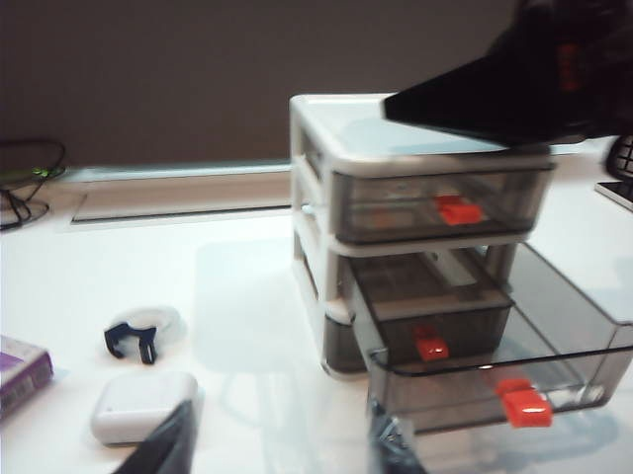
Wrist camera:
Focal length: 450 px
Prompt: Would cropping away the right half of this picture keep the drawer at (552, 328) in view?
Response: no

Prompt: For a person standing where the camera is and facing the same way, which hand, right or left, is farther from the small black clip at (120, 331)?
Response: right

